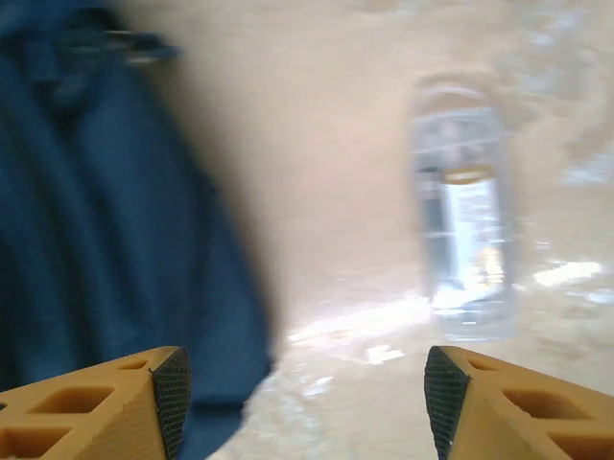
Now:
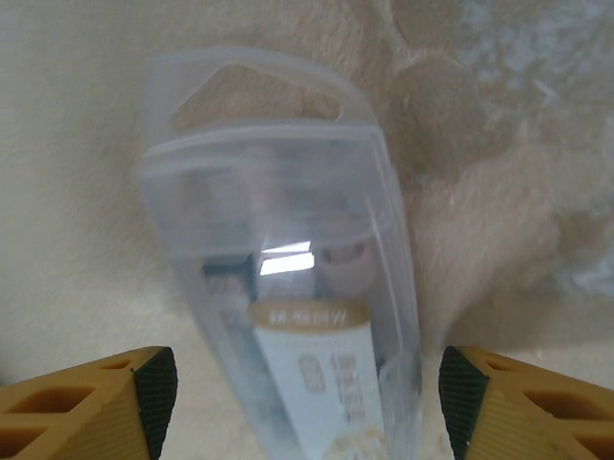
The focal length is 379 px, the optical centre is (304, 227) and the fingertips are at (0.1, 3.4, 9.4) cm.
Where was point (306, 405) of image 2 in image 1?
[460, 228]
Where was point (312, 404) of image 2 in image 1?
[463, 227]
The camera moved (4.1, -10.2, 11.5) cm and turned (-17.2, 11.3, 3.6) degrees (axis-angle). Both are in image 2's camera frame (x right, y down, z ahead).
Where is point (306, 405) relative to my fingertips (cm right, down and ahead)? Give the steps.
Match in image 1: (460, 228)
Lens distortion: small
With the camera's turn undone = (460, 228) rotated by (17.2, -11.3, -3.6) degrees = (379, 106)
Shift in y = 106 − 405 = -299 px
Pixels from centre = 106 − 227 = -121 px
Depth = (focal length × move down − pixels from centre × move ahead) ÷ shift = (379 × (-10.2) − (-121) × 11.5) ÷ (-299) = (-3865.8 − (-1391.5)) ÷ (-299) = -2474.3 ÷ (-299) = 8.3 cm
Right of the camera = (x − centre x) × depth ÷ focal length = (306 − 304) × 8.3 ÷ 379 = 0.0 cm
Down from the camera = (y − centre y) × depth ÷ focal length = (405 − 227) × 8.3 ÷ 379 = 3.9 cm
From the fingertips = (right, down, depth) − fingertips = (0.0, 3.9, 8.3) − (0.1, 3.4, 9.4) = (-0.1, 0.5, -1.1) cm
Would closing now pinch that exact spot? yes
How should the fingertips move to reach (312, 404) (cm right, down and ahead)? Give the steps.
Match in image 1: (463, 227)
Lens distortion: small
With the camera's turn undone = (463, 227) rotated by (17.2, -11.3, -3.6) degrees = (382, 105)
Shift in y = 105 − 404 = -299 px
Pixels from centre = 105 − 227 = -122 px
Depth = (focal length × move down − pixels from centre × move ahead) ÷ shift = (379 × (-10.2) − (-122) × 11.5) ÷ (-299) = (-3865.8 − (-1403)) ÷ (-299) = -2462.8 ÷ (-299) = 8.2 cm
Right of the camera = (x − centre x) × depth ÷ focal length = (312 − 304) × 8.2 ÷ 379 = 0.2 cm
Down from the camera = (y − centre y) × depth ÷ focal length = (404 − 227) × 8.2 ÷ 379 = 3.8 cm
From the fingertips = (right, down, depth) − fingertips = (0.2, 3.8, 8.2) − (0.1, 3.4, 9.4) = (0.1, 0.4, -1.2) cm
Would closing now pinch that exact spot? yes
